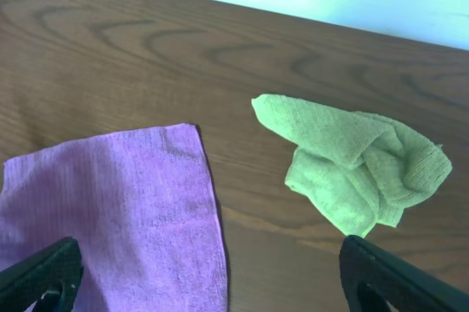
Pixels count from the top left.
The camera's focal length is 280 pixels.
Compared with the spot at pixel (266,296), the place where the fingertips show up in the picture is higher.
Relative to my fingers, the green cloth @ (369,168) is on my right.
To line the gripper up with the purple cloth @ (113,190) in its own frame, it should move 13.2cm to the left and 13.9cm down.
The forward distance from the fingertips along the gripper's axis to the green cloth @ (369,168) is 24.7cm.
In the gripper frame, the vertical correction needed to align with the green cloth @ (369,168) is 9.3cm down.
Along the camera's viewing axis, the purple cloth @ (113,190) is 39.6cm out.
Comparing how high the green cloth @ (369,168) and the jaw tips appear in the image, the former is higher.
